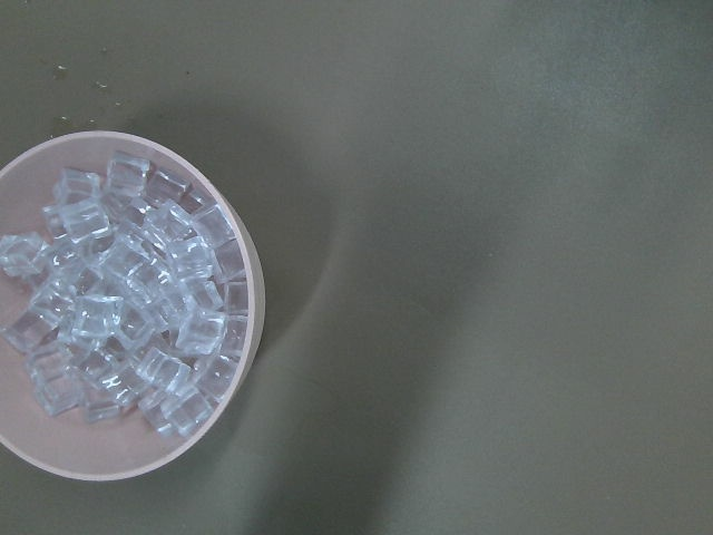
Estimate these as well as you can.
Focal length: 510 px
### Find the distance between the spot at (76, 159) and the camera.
roughly 322 millimetres

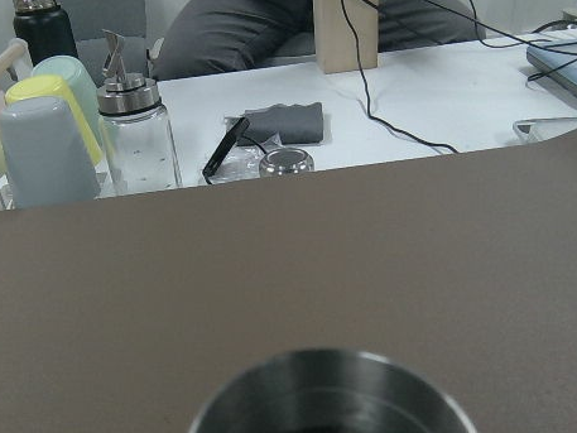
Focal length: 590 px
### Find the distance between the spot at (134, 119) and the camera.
roughly 466 millimetres

